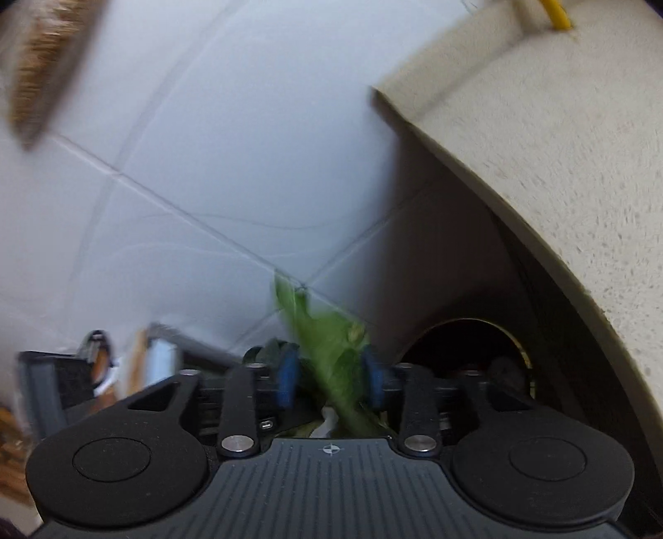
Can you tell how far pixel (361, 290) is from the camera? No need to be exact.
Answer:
~338 mm
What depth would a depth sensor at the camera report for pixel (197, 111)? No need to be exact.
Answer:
~182 mm
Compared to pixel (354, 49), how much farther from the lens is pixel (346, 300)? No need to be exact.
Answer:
~174 mm
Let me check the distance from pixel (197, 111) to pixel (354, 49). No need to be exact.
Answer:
~120 mm
